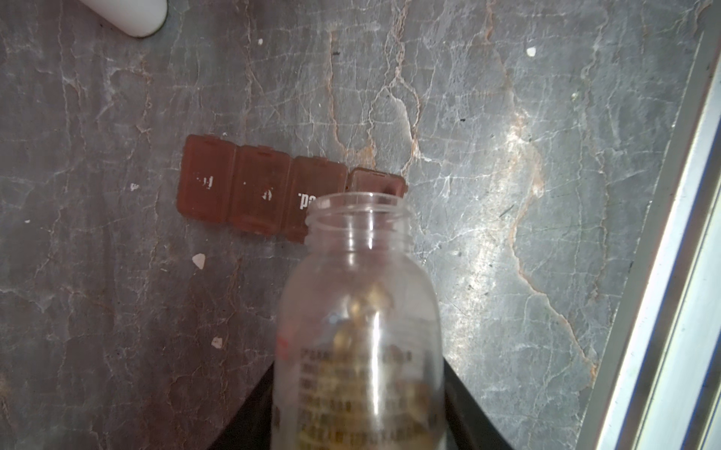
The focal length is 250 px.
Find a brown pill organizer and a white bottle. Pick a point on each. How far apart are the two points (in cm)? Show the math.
Brown pill organizer: at (246, 186), depth: about 12.6 cm
White bottle: at (136, 16), depth: about 13.9 cm
Gap in the image plane: about 11.1 cm
Depth gap = 13.9 - 12.6 = 1.3 cm
Straight-line distance = sqrt(gap in the image plane^2 + depth gap^2) = sqrt(11.1^2 + 1.3^2) = 11.2 cm
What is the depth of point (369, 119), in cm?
14.2
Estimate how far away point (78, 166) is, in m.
0.160
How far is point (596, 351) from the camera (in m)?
0.135
